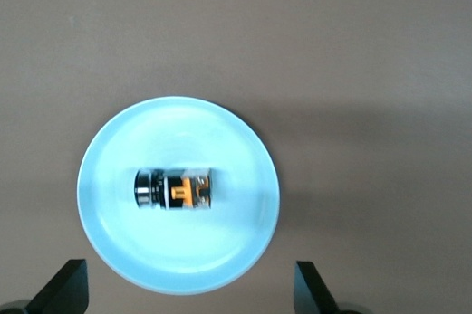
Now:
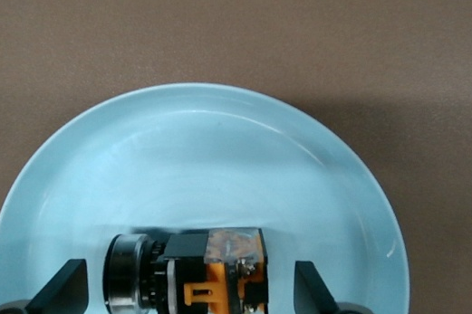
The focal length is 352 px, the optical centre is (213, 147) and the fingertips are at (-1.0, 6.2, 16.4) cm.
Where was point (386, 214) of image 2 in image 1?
[272, 168]
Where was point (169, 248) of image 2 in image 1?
[165, 173]
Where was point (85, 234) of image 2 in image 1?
[122, 172]
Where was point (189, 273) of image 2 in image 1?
[174, 183]
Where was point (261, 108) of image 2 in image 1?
[209, 108]
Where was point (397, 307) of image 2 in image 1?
[272, 211]
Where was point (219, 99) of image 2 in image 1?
[190, 104]
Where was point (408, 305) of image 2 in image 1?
[277, 214]
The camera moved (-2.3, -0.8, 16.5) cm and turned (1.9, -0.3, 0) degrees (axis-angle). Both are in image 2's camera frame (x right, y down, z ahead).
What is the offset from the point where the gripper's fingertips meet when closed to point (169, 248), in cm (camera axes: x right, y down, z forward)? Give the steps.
Match in image 1: (165, 173)
Lens distortion: small
Corrected for the turn = (165, 173) rotated by (-1.9, 0.3, 0) degrees = (167, 185)
Disparity in y = 185 − 248 = -63 px
Pixels from centre = 185 − 147 = 38 px
Depth = (focal length × move down − pixels from centre × move ahead) / disparity = (352 × (-0.8) − 38 × 16.5) / (-63) = (-281.6 − 627) / (-63) = -908.6 / (-63) = 14.4 cm
Right of the camera = (x − centre x) × depth / focal length = (169 − 213) × 14.4 / 352 = -1.8 cm
Down from the camera = (y − centre y) × depth / focal length = (248 − 147) × 14.4 / 352 = 4.1 cm
From the fingertips = (right, down, depth) − fingertips = (-1.8, 4.1, 14.4) − (-1.0, 6.2, 16.4) = (-0.8, -2.1, -2.0) cm
Would closing now pinch that exact spot? no
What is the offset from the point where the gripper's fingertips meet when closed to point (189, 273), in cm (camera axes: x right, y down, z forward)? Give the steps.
Match in image 1: (174, 183)
Lens distortion: small
Corrected for the turn = (174, 183) rotated by (-1.9, 0.3, 0) degrees = (176, 195)
Disparity in y = 195 − 273 = -78 px
Pixels from centre = 195 − 147 = 48 px
Depth = (focal length × move down − pixels from centre × move ahead) / disparity = (352 × (-0.8) − 48 × 16.5) / (-78) = (-281.6 − 792) / (-78) = -1073.6 / (-78) = 13.8 cm
Right of the camera = (x − centre x) × depth / focal length = (189 − 213) × 13.8 / 352 = -0.9 cm
Down from the camera = (y − centre y) × depth / focal length = (273 − 147) × 13.8 / 352 = 4.9 cm
From the fingertips = (right, down, depth) − fingertips = (-0.9, 4.9, 13.8) − (-1.0, 6.2, 16.4) = (0.1, -1.3, -2.6) cm
Would closing now pinch that exact spot? maybe
